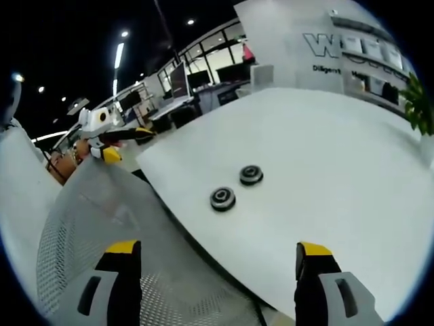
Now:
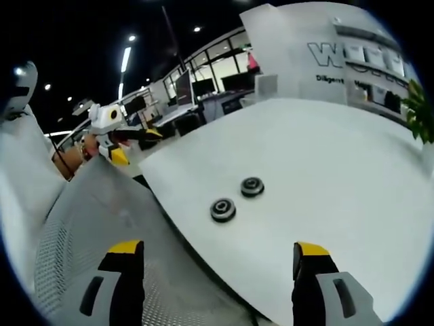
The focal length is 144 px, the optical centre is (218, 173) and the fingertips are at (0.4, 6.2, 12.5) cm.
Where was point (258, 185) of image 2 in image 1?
[256, 173]
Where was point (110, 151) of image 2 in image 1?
[102, 151]
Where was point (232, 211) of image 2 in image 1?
[232, 200]
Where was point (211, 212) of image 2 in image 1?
[211, 201]
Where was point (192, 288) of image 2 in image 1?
[195, 279]
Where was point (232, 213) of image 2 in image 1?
[232, 202]
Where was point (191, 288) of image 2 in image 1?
[194, 280]
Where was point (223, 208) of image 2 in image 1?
[223, 197]
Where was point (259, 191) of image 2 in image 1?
[258, 179]
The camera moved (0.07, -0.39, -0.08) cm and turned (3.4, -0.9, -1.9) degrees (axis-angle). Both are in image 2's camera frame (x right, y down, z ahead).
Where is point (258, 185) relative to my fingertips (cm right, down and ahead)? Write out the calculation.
Same point in image 1: (256, 173)
Lens distortion: small
With the camera's turn undone = (256, 173) rotated by (-3.4, 0.9, 1.9) degrees = (258, 183)
Parallax in y = 183 - 185 = -2 px, too small to triangulate
Depth ≈ 25.1 cm
Right of the camera ≈ 7.0 cm
Down from the camera ≈ 2.3 cm
From the fingertips = (right, down, depth) - fingertips = (7.0, 2.3, 25.1) - (0.4, 6.2, 12.5) = (6.6, -3.9, 12.6) cm
Would the fingertips close on that exact spot? no
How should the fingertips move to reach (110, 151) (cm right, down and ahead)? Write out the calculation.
Same point in image 1: (102, 151)
Lens distortion: too large to triangulate
Depth ≈ 22.6 cm
Right of the camera ≈ -21.7 cm
Down from the camera ≈ -4.3 cm
From the fingertips = (right, down, depth) - fingertips = (-21.7, -4.3, 22.6) - (0.4, 6.2, 12.5) = (-22.1, -10.5, 10.1) cm
Would the fingertips close on that exact spot? no
